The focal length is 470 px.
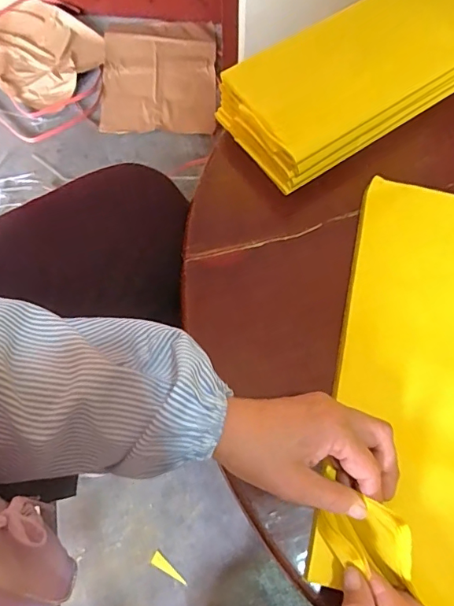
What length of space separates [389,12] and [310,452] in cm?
43.1

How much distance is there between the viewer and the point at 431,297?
41.1 cm

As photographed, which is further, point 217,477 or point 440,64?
point 217,477

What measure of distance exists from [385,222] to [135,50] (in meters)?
1.02

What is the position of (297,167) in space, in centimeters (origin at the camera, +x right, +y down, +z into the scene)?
(6.4, -12.1, 44.2)

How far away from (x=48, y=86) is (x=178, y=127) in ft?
1.12

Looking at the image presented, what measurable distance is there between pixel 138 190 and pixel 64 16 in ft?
3.55

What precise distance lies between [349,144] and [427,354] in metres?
0.22

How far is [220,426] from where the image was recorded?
301mm

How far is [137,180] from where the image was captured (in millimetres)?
450

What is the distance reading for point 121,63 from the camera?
1.21 meters

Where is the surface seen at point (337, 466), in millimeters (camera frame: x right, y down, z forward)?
(85, 127, 354)

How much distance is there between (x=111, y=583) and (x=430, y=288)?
0.71 m

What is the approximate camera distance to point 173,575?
76.9 cm

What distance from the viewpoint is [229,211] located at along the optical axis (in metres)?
0.46

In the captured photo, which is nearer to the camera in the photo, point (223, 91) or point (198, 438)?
point (198, 438)

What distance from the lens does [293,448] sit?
0.30m

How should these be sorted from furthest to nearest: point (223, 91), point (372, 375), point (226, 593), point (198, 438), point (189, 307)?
point (226, 593) > point (223, 91) > point (189, 307) > point (372, 375) > point (198, 438)

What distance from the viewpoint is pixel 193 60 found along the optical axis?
1.21 meters

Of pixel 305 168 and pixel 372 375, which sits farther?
pixel 305 168

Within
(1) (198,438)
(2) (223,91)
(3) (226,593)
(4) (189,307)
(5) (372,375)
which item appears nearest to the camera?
(1) (198,438)

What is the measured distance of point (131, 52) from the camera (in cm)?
121.7

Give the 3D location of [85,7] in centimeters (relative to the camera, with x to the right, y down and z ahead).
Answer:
(-37.4, -77.6, 132.6)
